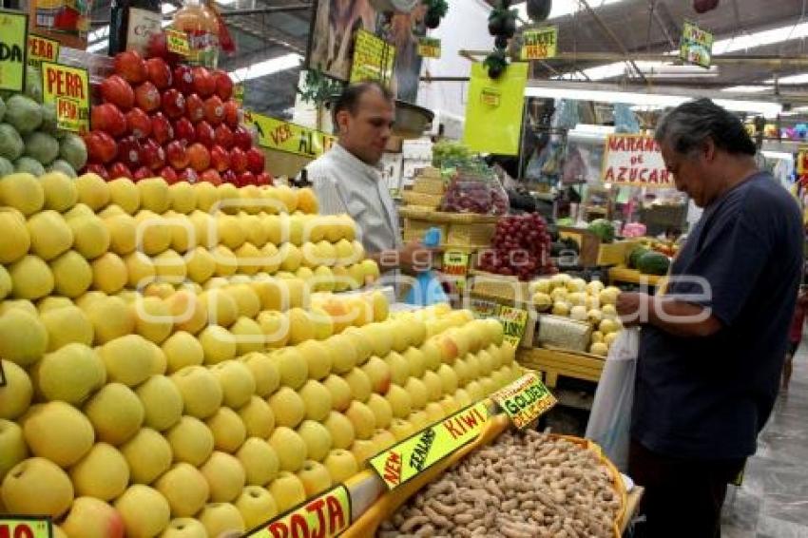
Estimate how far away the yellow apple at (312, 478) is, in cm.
148.6
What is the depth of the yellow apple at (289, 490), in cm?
141.8
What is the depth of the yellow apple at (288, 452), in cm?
147.5
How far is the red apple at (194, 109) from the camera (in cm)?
283.7
